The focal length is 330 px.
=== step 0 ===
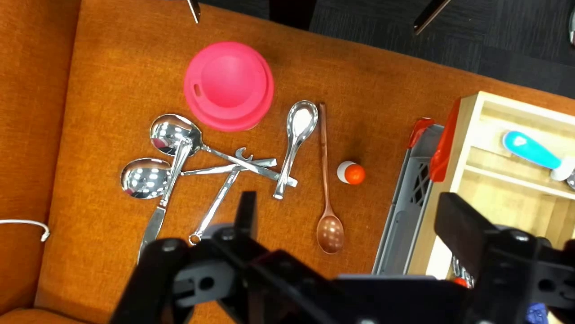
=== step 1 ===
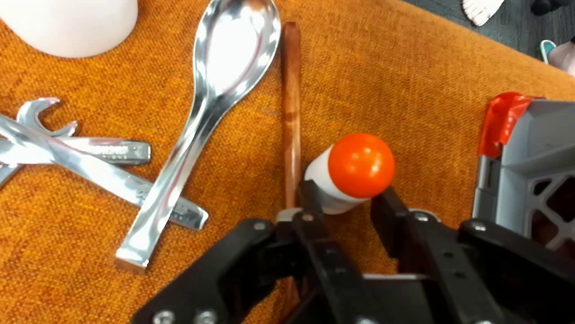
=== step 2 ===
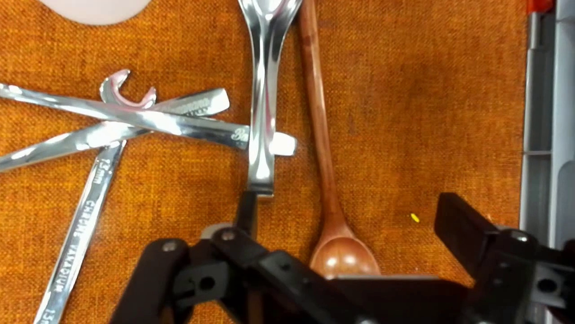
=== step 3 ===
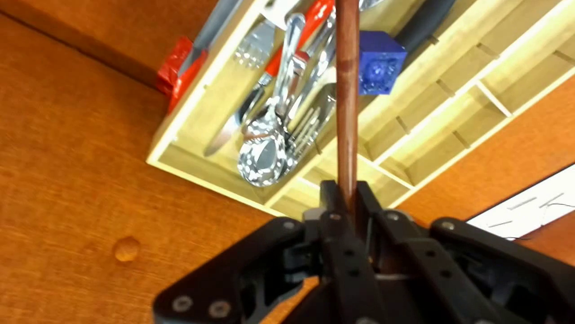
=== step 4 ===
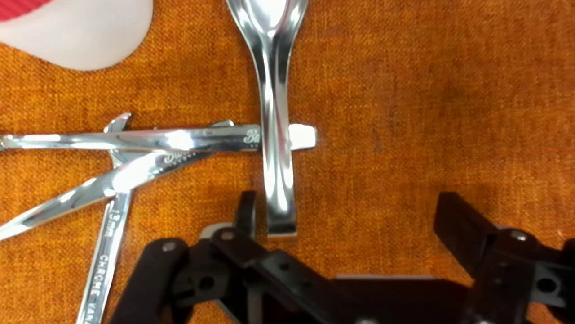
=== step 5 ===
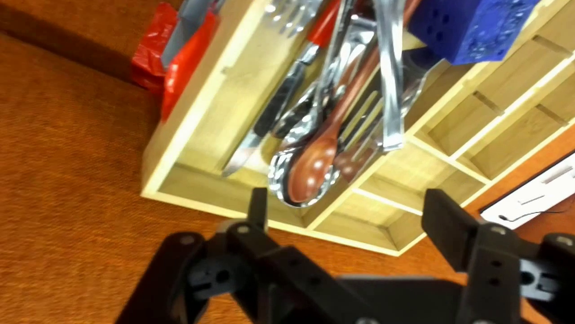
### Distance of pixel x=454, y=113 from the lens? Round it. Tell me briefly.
The depth is 12 inches.

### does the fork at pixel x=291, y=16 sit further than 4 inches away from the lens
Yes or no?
Yes

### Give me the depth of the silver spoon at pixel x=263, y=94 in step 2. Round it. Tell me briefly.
The camera is 7 inches from the silver spoon at pixel x=263, y=94 in step 2.

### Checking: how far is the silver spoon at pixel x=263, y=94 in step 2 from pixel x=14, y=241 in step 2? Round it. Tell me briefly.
Approximately 6 inches.

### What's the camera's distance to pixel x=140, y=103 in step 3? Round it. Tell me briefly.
Roughly 16 inches.

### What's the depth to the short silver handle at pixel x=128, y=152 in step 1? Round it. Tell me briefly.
I'd say 7 inches.

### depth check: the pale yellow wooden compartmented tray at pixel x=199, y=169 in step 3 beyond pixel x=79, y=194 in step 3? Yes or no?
Yes

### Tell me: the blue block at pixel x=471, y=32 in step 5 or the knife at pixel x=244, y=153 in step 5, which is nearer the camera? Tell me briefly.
The blue block is closer.

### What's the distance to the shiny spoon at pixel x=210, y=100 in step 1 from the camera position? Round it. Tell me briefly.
It's roughly 7 inches from the lens.

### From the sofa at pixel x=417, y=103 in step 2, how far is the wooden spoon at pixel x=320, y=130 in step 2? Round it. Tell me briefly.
Best guess: 3 inches.

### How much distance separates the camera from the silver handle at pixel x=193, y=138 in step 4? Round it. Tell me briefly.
The depth is 7 inches.

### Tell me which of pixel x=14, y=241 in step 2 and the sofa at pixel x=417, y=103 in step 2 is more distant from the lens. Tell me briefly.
The sofa at pixel x=417, y=103 in step 2, it's more distant.

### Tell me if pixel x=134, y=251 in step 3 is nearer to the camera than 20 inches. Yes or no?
Yes

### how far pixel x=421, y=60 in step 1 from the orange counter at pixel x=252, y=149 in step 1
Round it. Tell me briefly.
Close to 6 inches.

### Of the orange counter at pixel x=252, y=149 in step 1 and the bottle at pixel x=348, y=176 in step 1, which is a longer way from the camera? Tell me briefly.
The orange counter is more distant.

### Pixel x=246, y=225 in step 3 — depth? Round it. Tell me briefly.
Somewhere near 16 inches.

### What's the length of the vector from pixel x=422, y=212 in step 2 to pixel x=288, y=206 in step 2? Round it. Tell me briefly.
3 inches or so.

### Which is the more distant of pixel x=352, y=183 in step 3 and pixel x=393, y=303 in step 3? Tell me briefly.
Pixel x=352, y=183 in step 3 is further away.

